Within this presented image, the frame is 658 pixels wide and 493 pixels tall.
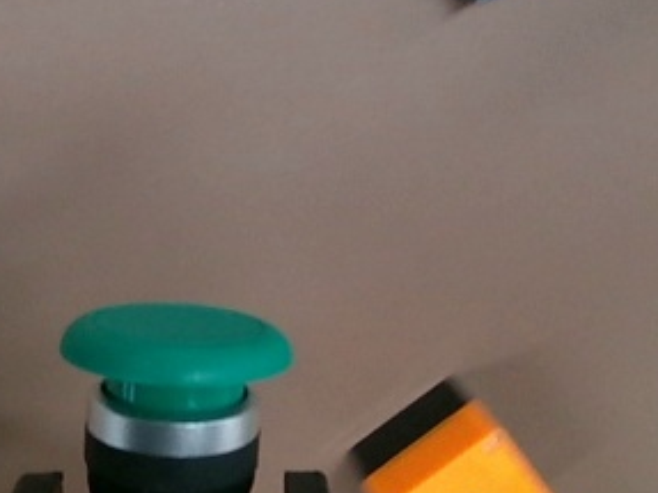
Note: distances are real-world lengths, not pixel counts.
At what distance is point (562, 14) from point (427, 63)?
0.241 ft

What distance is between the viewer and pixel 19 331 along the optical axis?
0.438 metres

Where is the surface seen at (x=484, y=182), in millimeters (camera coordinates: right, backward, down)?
(80, -473, -34)

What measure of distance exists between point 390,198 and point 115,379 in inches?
13.06

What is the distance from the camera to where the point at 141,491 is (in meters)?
0.144

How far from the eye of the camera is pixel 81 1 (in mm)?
398

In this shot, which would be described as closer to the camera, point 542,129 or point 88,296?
point 88,296

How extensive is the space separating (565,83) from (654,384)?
0.187m

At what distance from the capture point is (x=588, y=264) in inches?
19.75

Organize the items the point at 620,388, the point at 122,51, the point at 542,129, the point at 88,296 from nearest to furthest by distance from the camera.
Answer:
1. the point at 122,51
2. the point at 88,296
3. the point at 542,129
4. the point at 620,388

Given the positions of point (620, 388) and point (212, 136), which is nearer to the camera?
point (212, 136)

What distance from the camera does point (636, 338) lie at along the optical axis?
1.716 ft

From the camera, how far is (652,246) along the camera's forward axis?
507 millimetres

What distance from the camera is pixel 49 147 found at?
1.361 feet

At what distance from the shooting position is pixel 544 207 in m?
0.486

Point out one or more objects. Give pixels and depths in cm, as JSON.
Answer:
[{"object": "green-capped button", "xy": [173, 409], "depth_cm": 14.4}]

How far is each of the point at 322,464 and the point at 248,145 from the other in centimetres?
18.5

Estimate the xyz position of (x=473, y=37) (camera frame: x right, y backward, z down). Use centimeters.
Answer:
(7.1, -44.8, -10.5)
